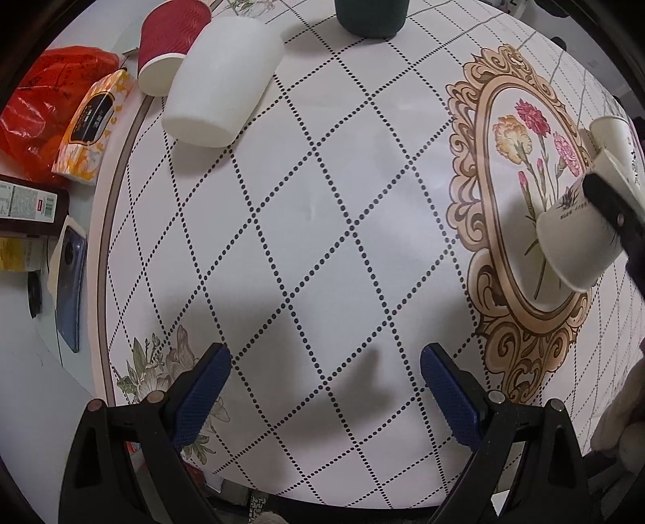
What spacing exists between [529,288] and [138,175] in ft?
1.073

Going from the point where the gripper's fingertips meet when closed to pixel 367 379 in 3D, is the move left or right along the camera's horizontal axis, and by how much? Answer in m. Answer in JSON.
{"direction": "right", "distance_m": 0.028}

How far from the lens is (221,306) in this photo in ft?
0.509

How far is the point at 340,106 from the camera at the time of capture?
0.141 m

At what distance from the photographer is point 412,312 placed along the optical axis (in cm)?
13.7

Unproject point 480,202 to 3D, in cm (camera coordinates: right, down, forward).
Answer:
(9.9, -4.2, 12.9)

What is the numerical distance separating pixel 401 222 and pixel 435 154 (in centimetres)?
5.2

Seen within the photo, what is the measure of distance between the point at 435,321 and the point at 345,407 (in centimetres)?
8.0

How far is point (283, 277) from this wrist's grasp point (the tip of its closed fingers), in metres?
0.042

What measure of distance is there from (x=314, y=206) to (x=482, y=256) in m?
0.109

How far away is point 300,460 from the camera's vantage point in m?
0.149

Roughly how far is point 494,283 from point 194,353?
213 mm

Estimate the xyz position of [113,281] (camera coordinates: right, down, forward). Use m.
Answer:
(-0.204, 0.011, 0.175)

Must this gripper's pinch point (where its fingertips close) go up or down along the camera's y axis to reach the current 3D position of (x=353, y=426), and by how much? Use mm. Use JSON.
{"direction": "down", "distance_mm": 72}

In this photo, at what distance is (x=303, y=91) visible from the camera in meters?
0.145

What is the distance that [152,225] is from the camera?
165 mm

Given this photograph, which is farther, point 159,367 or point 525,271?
point 159,367

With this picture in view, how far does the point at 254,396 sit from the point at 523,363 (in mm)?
196

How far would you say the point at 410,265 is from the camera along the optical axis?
0.450ft

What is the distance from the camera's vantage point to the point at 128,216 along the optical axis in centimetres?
17.0

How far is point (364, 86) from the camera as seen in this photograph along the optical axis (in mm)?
138

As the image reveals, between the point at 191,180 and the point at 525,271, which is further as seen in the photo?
the point at 191,180

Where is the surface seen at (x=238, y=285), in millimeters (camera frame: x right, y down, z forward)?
(-54, 10, 153)

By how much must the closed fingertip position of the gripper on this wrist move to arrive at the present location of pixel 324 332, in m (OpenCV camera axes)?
(0.001, 0.003, 0.014)
